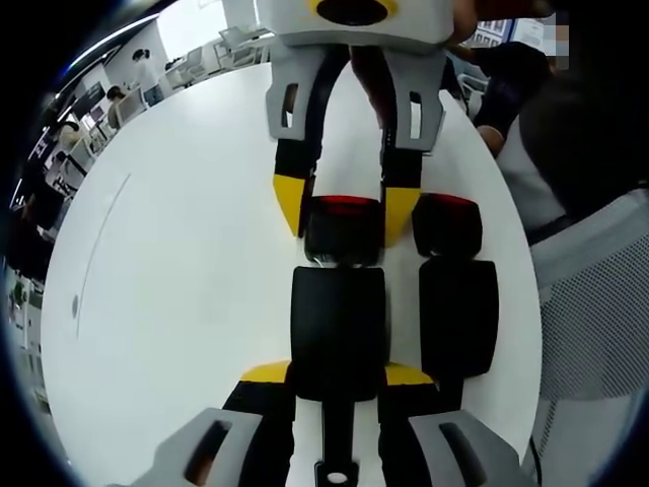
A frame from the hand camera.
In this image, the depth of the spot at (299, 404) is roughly 11.8cm.
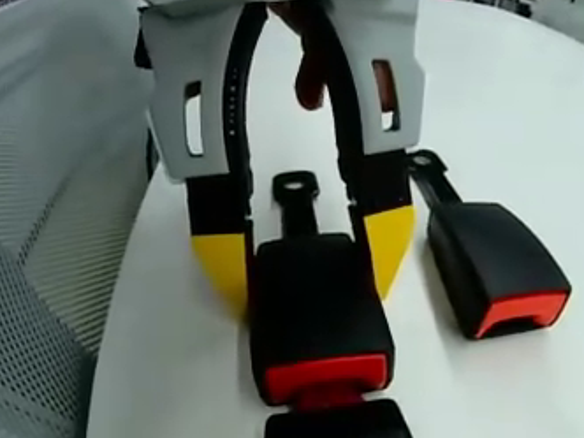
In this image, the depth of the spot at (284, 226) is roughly 21.1cm.
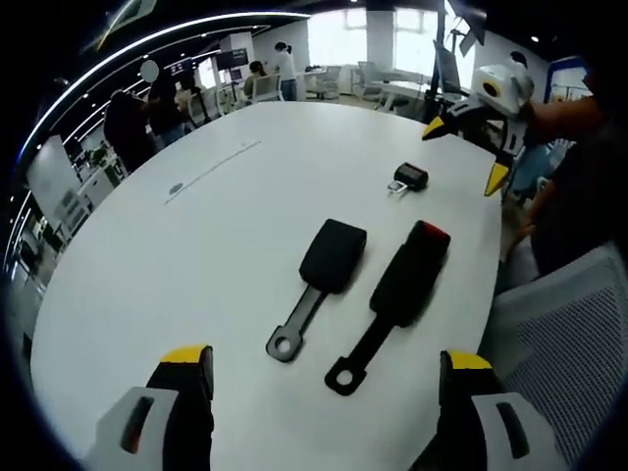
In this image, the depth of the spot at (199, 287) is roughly 22.1cm.
